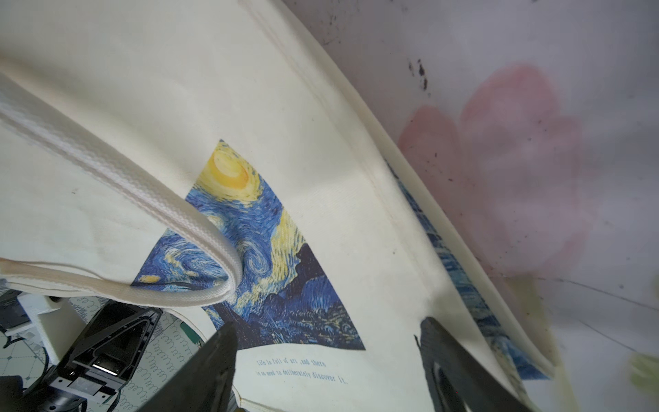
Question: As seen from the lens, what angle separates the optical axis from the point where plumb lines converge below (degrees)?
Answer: 44°.

